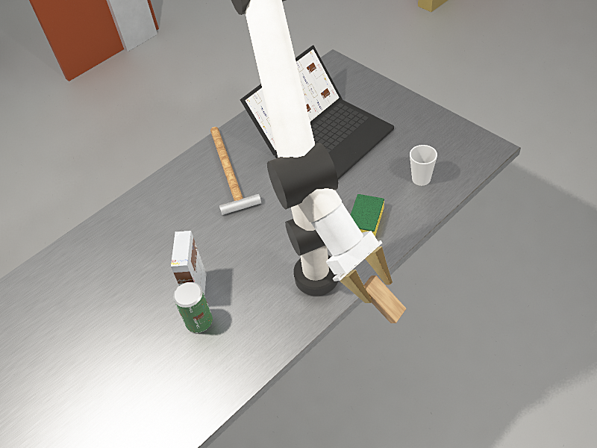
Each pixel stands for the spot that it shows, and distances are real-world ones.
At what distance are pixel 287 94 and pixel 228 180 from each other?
769mm

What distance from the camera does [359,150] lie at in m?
1.795

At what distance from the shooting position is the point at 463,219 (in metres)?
2.688

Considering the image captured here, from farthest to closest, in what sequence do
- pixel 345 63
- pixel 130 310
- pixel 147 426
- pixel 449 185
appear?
pixel 345 63
pixel 449 185
pixel 130 310
pixel 147 426

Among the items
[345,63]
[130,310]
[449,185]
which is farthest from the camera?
[345,63]

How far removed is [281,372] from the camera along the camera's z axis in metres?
1.410

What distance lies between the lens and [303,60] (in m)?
1.853

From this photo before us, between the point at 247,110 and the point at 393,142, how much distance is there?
42.6 centimetres

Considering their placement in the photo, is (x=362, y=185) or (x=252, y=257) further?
(x=362, y=185)

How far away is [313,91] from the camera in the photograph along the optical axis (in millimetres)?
1877

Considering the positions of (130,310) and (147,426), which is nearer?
(147,426)

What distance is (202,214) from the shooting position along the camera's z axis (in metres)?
1.714

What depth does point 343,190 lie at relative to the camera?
5.646 ft

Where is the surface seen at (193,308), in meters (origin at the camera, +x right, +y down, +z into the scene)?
(-0.232, 0.187, 1.402)

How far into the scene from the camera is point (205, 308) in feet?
4.723

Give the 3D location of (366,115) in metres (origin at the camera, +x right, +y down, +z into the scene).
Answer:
(0.200, -0.322, 1.884)

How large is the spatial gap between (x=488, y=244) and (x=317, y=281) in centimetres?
131.8

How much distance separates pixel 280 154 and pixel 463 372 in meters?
1.526

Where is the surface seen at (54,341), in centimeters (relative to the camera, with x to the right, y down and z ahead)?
(-58.0, 27.9, 150.6)

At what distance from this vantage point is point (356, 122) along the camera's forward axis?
187.0 centimetres

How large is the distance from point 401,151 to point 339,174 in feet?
0.655

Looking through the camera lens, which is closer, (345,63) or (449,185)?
(449,185)

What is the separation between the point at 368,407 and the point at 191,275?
41.72 inches
